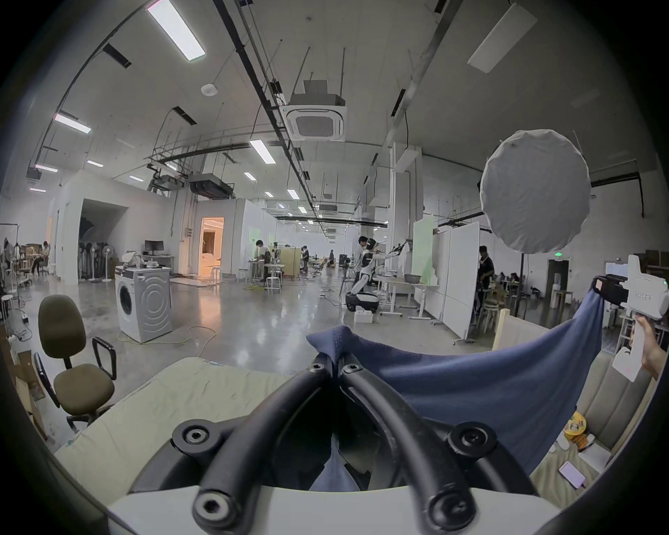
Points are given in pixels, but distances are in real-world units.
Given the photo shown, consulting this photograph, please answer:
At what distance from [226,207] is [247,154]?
2.029 metres

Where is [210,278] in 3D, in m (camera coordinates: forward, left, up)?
(5.793, 4.121, -0.337)

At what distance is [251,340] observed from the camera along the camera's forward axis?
2.310 meters

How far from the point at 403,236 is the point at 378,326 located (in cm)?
340.1

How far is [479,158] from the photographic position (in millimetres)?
4776

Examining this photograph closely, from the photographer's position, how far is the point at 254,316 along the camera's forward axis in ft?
10.827

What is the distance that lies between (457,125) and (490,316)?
4.730 metres

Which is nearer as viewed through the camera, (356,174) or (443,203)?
(443,203)

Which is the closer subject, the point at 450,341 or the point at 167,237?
the point at 450,341

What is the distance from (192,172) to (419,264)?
757.7cm

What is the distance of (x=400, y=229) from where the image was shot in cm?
567.3

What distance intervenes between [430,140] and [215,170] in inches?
276.79

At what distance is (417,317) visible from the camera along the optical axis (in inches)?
146.14

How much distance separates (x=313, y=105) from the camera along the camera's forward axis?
221.5cm

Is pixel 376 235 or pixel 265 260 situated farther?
pixel 376 235

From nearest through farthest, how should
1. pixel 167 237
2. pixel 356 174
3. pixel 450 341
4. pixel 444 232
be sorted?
pixel 450 341, pixel 444 232, pixel 167 237, pixel 356 174

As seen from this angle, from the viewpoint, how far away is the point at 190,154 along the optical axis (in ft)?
12.377

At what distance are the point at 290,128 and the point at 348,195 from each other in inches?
200.86

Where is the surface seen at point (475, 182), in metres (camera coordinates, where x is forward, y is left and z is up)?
(5.878, -5.343, 3.281)

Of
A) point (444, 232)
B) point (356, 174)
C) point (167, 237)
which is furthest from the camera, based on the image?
point (356, 174)

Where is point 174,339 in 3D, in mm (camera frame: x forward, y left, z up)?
(1810, 1957, -870)

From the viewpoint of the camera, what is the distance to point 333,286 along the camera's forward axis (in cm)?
637.3

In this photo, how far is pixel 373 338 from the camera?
8.989 feet
